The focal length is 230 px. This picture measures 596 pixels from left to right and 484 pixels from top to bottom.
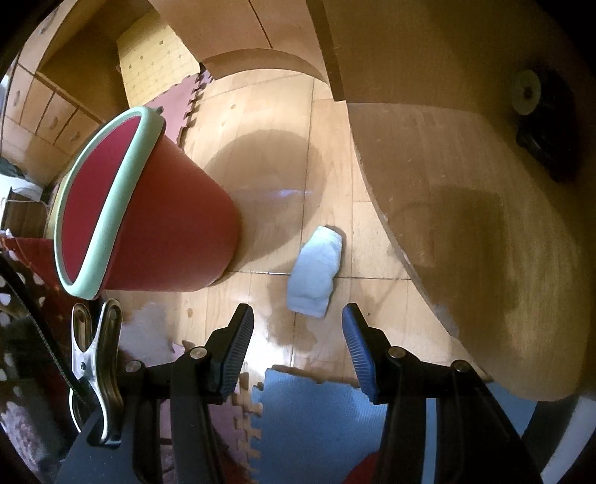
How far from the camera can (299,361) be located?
31.3 cm

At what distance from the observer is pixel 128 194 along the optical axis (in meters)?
0.123

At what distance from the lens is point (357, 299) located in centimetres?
31.2

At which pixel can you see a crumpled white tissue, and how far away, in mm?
(317,271), 313 mm

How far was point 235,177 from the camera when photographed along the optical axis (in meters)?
0.411

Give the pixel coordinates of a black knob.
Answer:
(539, 123)

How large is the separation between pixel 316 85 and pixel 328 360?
1.791ft

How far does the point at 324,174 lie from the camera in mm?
364

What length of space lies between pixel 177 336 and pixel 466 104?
0.602 metres

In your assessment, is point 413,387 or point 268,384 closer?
point 413,387

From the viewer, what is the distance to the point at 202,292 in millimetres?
379

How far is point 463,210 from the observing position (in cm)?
18.2

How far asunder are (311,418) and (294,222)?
0.312 metres

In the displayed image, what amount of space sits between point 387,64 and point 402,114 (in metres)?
0.066

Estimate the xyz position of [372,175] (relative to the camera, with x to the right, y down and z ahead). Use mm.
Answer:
(73, -75, 213)

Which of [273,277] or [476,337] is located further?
[273,277]

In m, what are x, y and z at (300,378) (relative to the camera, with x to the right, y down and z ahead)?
(0.002, 0.188, 0.298)

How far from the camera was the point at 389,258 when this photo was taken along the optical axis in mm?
312

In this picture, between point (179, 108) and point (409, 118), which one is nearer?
point (409, 118)

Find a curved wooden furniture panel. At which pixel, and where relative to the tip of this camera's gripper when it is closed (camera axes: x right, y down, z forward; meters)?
(465, 223), offset (0.161, -0.063, 0.050)
